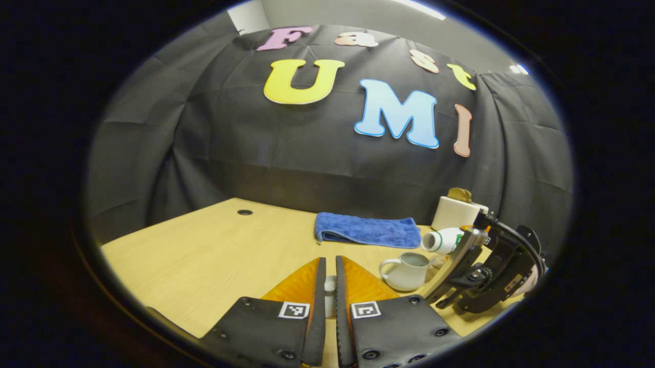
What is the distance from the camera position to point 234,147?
609 mm

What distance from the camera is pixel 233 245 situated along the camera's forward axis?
1.058ft

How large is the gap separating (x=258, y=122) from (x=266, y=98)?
0.430 ft

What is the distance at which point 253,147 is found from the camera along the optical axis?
24.62 inches

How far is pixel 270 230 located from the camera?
1.506 ft

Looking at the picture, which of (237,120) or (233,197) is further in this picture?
(233,197)

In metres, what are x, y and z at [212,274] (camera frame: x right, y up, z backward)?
(-0.213, -0.178, -0.197)

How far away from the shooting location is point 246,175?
661mm

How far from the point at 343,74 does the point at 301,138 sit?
421 mm

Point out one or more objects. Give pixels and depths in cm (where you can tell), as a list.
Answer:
- bottle (442, 240)
- wooden table (204, 250): 25.8 cm
- white teapot (407, 271): 23.8 cm
- folded blue towel (368, 230): 50.8 cm
- white box (455, 211): 54.0 cm

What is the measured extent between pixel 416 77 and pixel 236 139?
38.22 inches

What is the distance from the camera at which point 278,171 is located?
26.32 inches

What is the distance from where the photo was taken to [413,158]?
2.148 feet

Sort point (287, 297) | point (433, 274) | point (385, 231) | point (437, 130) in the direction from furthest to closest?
point (437, 130) → point (385, 231) → point (433, 274) → point (287, 297)

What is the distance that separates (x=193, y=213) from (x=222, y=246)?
0.261m

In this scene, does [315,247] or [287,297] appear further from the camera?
[315,247]

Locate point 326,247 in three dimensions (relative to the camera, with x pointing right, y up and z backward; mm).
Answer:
(-12, -182, -417)

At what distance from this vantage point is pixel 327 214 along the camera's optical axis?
0.613 m
